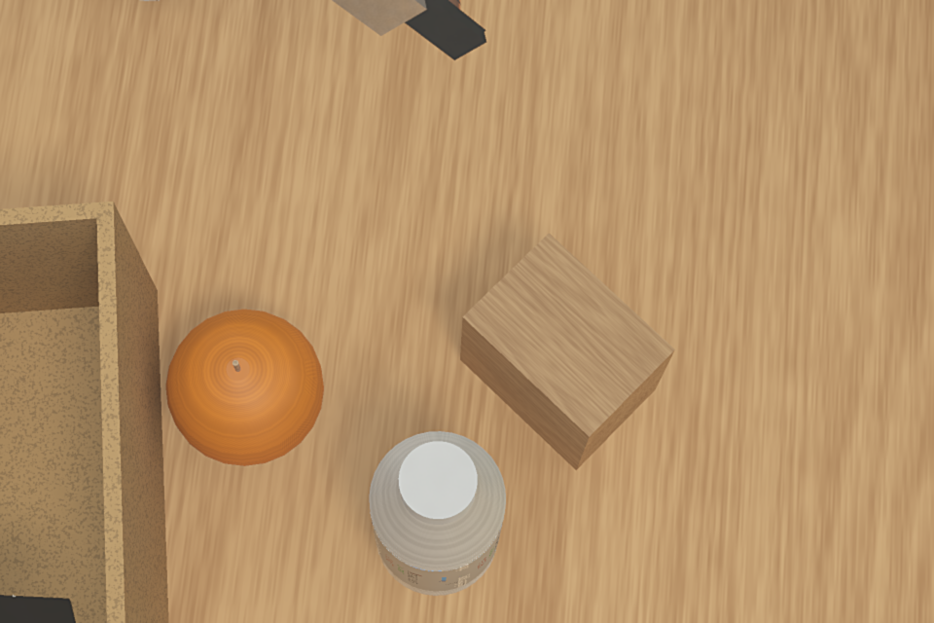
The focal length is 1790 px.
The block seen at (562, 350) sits 0.753 metres from the camera.
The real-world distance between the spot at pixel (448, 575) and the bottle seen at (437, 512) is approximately 0.067 metres.
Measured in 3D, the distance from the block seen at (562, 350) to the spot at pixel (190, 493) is 0.184 metres.
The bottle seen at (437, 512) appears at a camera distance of 0.677 metres.
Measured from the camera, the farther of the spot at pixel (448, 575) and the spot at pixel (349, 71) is the spot at pixel (349, 71).
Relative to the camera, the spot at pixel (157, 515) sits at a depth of 0.774 metres.
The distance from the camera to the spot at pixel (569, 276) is 0.762 metres.
